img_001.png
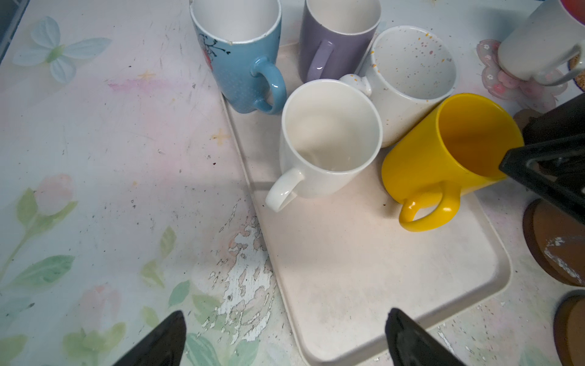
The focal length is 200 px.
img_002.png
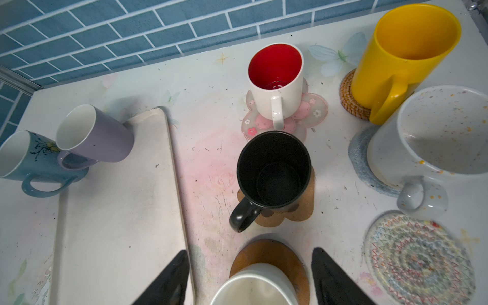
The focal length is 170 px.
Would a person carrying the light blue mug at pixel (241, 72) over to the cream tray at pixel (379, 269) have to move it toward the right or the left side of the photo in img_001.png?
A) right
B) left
A
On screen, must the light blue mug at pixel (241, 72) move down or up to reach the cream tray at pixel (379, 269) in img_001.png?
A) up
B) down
B
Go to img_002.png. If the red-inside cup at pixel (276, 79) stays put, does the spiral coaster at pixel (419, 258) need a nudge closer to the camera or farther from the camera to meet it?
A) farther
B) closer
A
